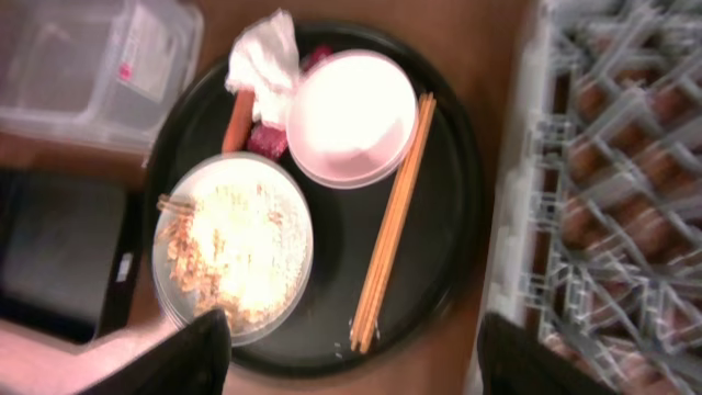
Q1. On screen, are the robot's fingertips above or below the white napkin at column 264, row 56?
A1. below

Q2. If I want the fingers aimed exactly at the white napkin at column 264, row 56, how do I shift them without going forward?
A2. 8.6 cm to the left, then 5.1 cm up

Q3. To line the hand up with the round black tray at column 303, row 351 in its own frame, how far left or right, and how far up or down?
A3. 4.4 cm to the left, then 20.6 cm down

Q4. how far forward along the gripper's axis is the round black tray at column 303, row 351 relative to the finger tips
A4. 17.6 cm

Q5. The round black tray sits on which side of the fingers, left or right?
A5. left

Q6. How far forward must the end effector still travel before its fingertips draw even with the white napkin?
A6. 31.4 cm

